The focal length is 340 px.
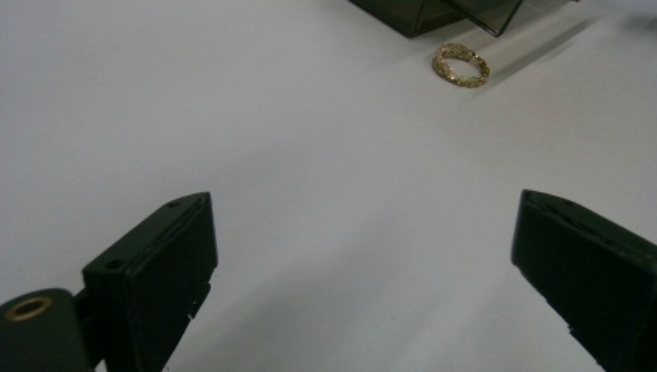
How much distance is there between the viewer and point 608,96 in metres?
0.268

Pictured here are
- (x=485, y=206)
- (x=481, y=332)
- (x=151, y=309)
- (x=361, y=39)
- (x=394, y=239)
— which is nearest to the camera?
(x=151, y=309)

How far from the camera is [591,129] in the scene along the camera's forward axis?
236mm

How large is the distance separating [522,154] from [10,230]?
26.6 centimetres

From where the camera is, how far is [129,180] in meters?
0.160

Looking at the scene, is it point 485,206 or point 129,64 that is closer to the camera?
point 485,206

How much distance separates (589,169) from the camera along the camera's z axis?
0.209 m

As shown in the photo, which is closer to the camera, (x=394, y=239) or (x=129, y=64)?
(x=394, y=239)

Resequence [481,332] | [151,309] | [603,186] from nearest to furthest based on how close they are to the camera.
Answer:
[151,309]
[481,332]
[603,186]

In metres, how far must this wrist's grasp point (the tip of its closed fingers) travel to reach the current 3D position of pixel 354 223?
0.049

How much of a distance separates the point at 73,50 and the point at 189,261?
219mm

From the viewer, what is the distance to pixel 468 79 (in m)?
0.246

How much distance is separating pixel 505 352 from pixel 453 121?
140 millimetres

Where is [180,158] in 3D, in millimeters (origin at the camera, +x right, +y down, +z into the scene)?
(-76, -14, 172)

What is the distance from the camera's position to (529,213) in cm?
8.4

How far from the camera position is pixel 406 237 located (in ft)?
0.526

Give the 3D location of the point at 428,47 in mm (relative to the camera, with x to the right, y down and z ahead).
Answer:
(83, -115, 278)

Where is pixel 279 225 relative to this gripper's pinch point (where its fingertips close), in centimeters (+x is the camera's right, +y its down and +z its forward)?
(-3.2, 1.1, 4.2)

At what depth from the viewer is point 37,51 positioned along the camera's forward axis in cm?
21.0

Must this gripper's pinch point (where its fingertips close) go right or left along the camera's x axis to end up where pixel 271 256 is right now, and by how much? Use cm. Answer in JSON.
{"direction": "left", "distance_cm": 3.4}

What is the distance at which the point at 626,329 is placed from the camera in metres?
0.062

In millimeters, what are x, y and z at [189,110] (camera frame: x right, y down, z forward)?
(-81, -44, 195)

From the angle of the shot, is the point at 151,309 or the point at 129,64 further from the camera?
the point at 129,64

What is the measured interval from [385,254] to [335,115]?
9.6 centimetres

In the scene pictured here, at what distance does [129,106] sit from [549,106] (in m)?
0.284

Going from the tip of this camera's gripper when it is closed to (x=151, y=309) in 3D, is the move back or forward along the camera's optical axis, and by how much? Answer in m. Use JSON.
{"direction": "back", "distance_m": 0.051}
